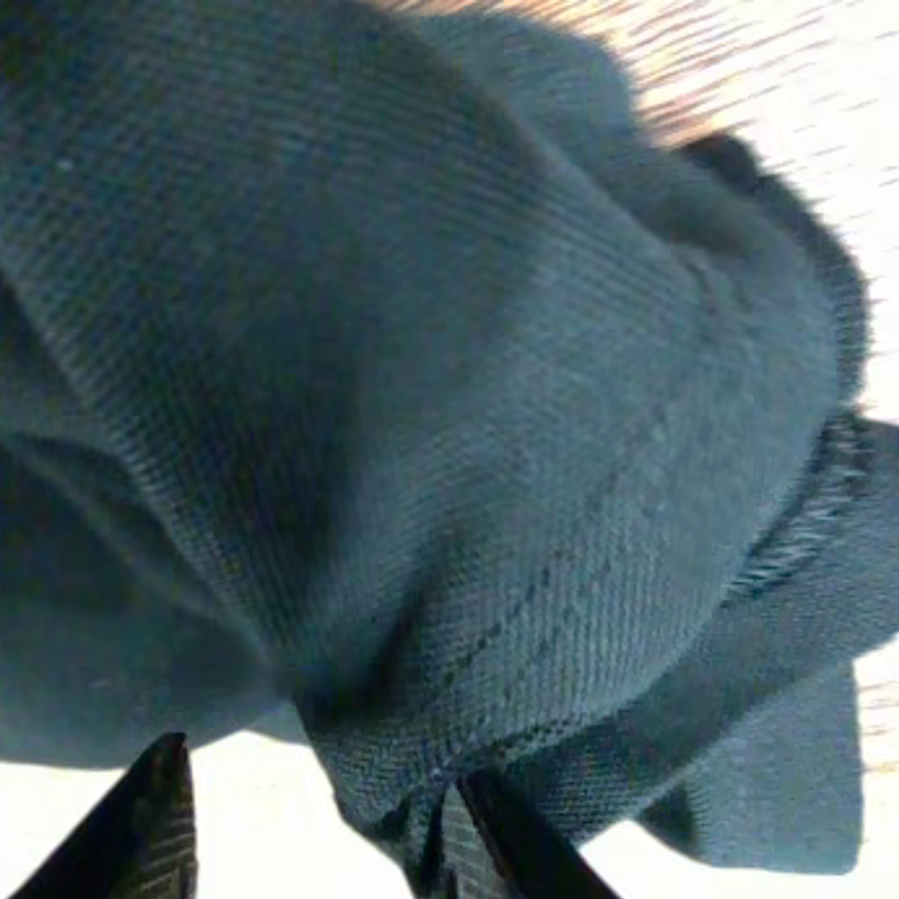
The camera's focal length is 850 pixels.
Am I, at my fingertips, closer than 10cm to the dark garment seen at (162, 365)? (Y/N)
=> Y
